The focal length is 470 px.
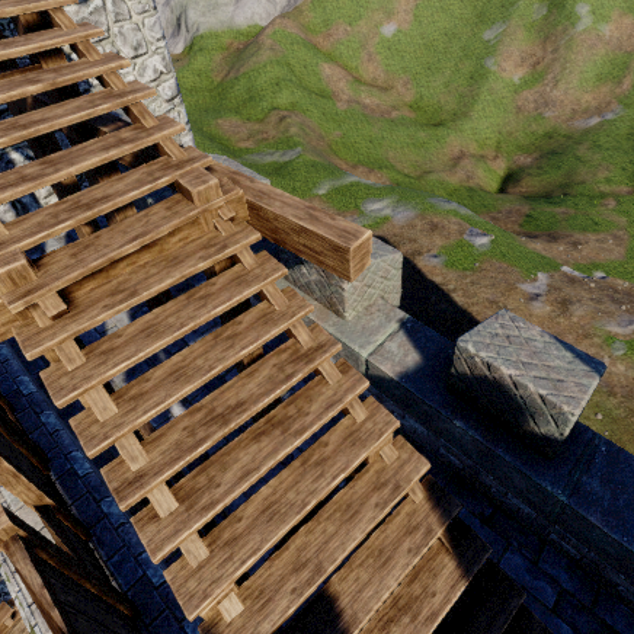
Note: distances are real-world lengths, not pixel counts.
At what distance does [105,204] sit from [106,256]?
44cm

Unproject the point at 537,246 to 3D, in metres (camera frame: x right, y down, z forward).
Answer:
(13.94, -4.48, 27.62)

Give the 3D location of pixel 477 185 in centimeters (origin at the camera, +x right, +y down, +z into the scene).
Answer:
(1412, -1157, 3829)

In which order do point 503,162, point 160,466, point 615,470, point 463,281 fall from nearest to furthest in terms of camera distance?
point 160,466 < point 615,470 < point 463,281 < point 503,162

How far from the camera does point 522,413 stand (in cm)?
481

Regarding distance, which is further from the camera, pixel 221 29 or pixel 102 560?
pixel 221 29

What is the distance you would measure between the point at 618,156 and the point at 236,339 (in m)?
43.0

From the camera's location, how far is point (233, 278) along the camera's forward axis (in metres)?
3.87

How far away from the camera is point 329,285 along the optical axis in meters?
6.27

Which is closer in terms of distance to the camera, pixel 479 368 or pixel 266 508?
pixel 266 508

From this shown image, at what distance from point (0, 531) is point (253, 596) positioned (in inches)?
59.2

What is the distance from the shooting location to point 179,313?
3.67 metres

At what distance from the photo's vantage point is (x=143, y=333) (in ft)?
11.7

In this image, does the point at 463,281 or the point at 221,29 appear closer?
the point at 463,281

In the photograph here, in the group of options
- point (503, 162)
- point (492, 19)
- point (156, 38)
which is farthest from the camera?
point (492, 19)

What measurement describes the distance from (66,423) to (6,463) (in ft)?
11.1

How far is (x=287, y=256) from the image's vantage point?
668 cm

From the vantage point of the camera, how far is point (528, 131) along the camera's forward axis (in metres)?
41.4

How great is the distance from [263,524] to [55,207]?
2.73 meters

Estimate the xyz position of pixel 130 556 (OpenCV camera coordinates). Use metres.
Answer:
(-1.71, 2.20, 4.94)

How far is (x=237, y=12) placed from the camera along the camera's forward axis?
47905 millimetres

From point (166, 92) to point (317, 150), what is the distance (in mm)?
25868

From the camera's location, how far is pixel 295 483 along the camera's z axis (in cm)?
352
